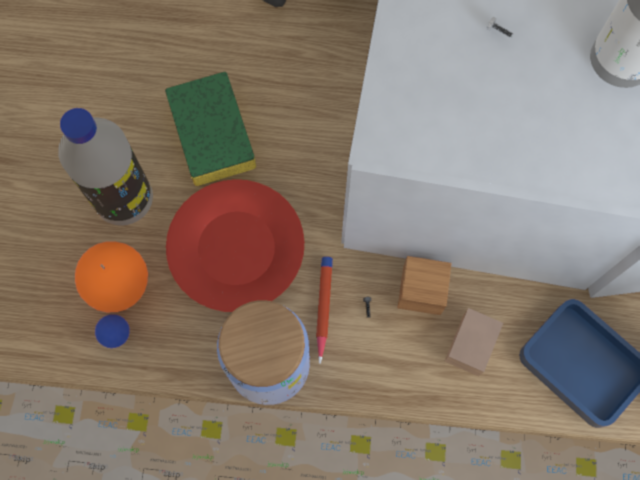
[INFO] which nearer the marker located at <324, 304> vs the point at <230, 415>: marker located at <324, 304>
[INFO] the bottle located at <104, 167> camera range (centimetres): 81
[INFO] distance camera to the point at <544, 378> (centimetres): 88
